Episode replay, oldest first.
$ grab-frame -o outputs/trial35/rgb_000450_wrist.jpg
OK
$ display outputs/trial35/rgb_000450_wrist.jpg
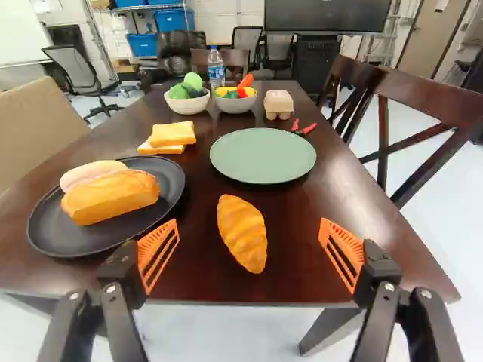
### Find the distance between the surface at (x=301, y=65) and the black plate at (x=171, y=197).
About 3.180 metres.

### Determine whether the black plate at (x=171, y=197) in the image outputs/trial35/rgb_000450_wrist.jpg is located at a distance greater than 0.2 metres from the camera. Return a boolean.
True

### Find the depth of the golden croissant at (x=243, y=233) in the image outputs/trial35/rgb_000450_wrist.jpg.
About 0.240 metres.

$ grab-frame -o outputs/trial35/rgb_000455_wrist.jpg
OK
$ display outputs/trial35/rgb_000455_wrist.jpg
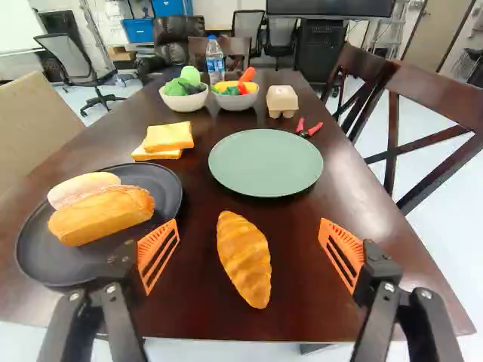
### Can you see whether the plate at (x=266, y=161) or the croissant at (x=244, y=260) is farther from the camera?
The plate.

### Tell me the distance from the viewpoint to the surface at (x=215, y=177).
About 0.367 metres.

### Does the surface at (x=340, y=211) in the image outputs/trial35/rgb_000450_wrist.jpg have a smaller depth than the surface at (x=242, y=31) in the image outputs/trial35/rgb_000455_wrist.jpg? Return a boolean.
True

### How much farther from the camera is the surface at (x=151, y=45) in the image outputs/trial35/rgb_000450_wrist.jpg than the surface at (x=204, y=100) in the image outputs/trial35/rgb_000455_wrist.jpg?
2.312 metres.

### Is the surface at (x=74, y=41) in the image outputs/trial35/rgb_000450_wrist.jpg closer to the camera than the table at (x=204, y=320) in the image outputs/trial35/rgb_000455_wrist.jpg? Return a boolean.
False

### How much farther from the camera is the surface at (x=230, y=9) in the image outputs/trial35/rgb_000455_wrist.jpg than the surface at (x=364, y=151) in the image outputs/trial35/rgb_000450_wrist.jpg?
1.019 metres.

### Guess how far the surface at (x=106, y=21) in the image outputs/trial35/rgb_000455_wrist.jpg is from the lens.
About 2.677 metres.

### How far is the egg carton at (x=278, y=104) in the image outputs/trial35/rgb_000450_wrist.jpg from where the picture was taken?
About 0.604 metres.

